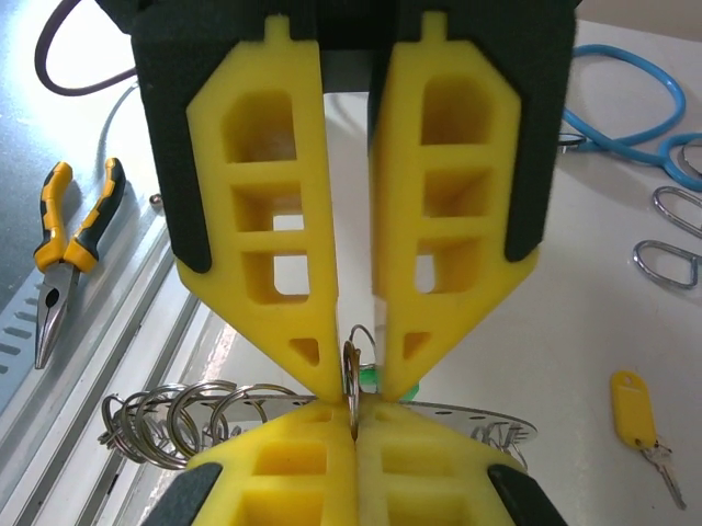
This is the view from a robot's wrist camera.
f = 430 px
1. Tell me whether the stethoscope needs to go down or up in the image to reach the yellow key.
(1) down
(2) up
1
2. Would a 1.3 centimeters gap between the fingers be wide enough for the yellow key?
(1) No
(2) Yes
1
